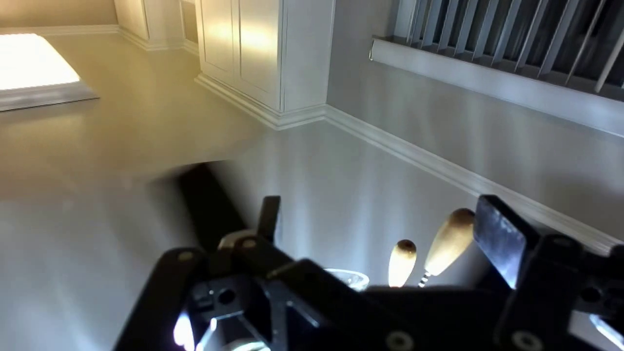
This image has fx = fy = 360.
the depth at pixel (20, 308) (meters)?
0.744
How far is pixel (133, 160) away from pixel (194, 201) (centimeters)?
36.0
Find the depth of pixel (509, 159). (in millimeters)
1228
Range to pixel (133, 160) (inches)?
51.2
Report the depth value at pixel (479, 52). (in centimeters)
133.5
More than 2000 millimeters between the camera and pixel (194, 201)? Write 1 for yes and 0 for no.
0
